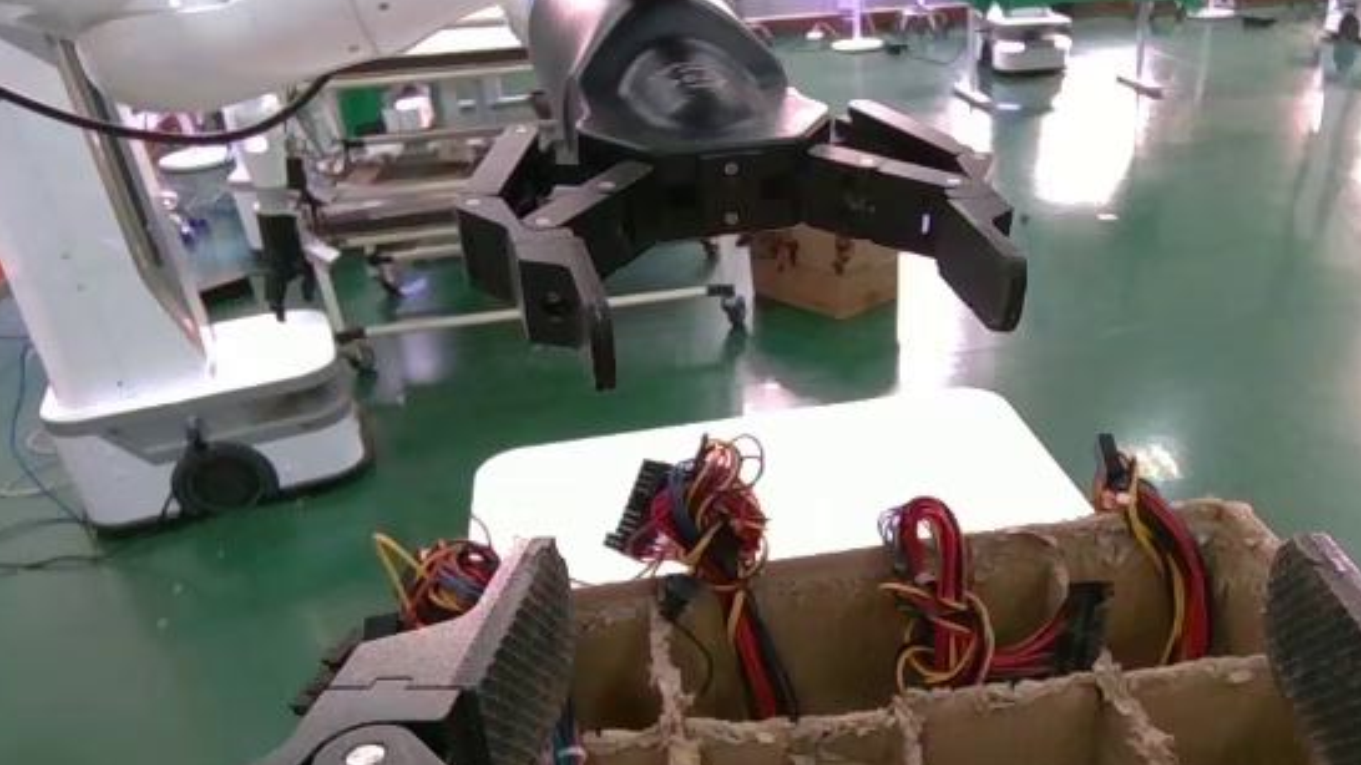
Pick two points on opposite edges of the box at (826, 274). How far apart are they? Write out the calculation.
Actual span ≈ 47.4 cm
Opposite edges: (754, 257), (897, 291)
Span in pixels = √((897 − 754)² + (291 − 257)²) = 147 px
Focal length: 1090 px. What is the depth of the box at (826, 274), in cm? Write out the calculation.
Distance = focal length × actual span ÷ span in pixels = 1090 × 47.4 ÷ 147 = 351.5 cm
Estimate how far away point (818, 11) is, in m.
6.87
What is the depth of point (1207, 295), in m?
3.56
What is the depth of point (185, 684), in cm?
210.2
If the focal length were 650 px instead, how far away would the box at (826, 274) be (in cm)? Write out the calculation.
Distance = focal length × actual span ÷ span in pixels = 650 × 47.4 ÷ 147 = 209.6 cm
